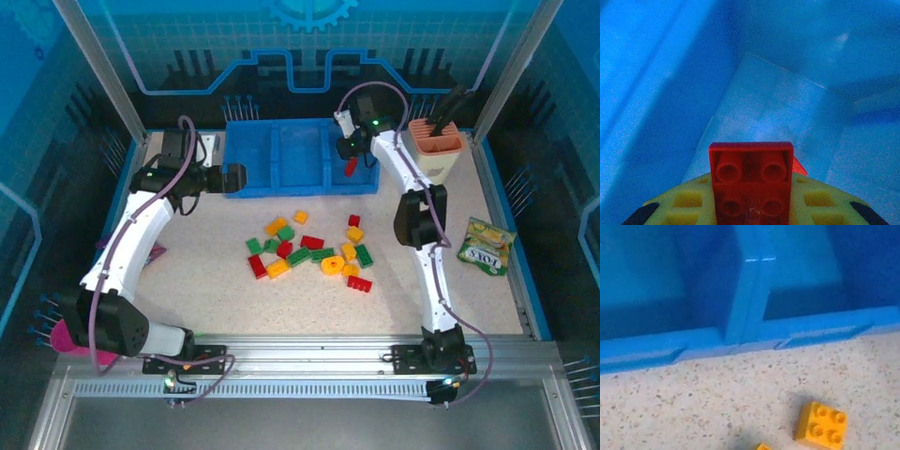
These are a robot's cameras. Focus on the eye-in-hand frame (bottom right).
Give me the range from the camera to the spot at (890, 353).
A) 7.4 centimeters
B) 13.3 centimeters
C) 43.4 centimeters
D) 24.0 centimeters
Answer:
C)
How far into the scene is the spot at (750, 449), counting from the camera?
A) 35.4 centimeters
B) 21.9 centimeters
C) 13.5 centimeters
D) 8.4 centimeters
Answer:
A)
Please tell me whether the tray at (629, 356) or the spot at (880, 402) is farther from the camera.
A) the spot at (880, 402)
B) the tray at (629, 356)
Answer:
A)
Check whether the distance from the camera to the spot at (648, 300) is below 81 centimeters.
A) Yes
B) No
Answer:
A)
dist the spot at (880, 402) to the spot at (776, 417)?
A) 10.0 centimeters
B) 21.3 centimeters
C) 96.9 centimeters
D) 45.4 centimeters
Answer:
A)
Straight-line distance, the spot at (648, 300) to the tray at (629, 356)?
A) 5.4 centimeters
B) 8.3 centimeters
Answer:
B)
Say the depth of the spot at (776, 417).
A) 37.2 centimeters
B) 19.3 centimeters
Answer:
A)
